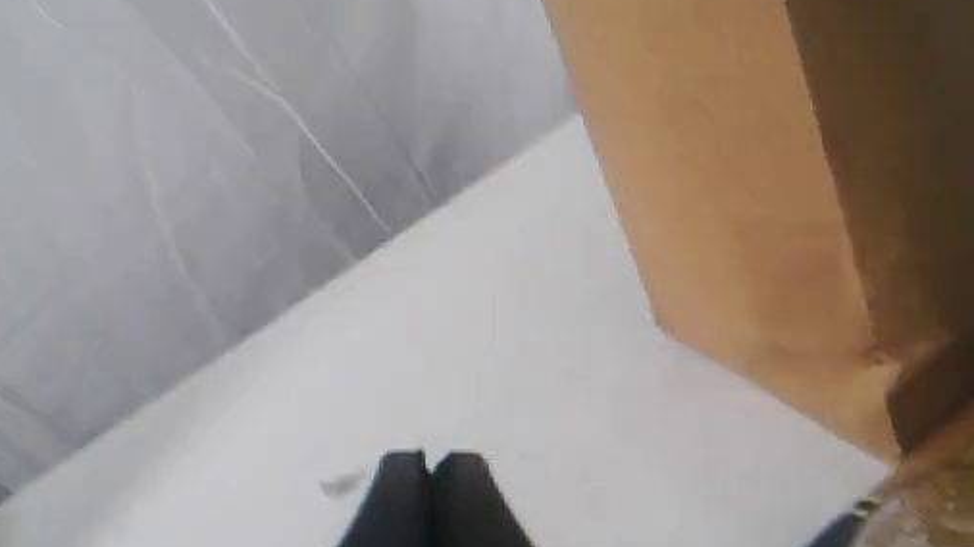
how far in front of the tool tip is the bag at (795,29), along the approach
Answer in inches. 6.2 inches
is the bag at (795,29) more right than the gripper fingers yes
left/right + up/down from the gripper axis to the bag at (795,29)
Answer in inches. right by 3.9 inches; up by 1.7 inches
